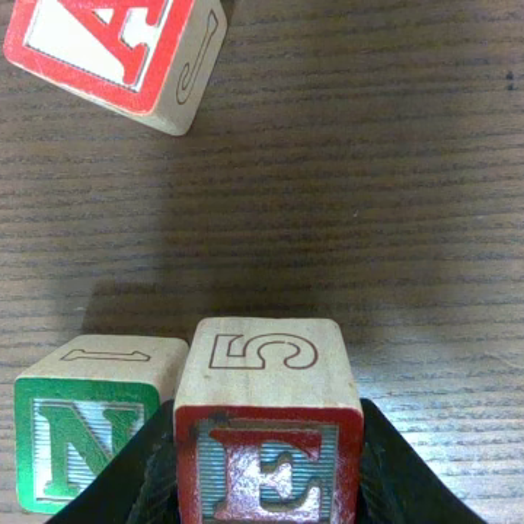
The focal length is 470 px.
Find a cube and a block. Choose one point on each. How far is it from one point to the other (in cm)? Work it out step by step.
Cube: pixel (127, 51), depth: about 8.3 cm
Block: pixel (270, 421), depth: about 7.2 cm
Offset in the image plane: about 6.6 cm
Depth offset = 8.3 - 7.2 = 1.1 cm
Straight-line distance = sqrt(offset in the image plane^2 + depth offset^2) = sqrt(6.6^2 + 1.1^2) = 6.7 cm
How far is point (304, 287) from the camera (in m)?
0.117
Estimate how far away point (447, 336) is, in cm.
11.7
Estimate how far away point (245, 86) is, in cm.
11.2
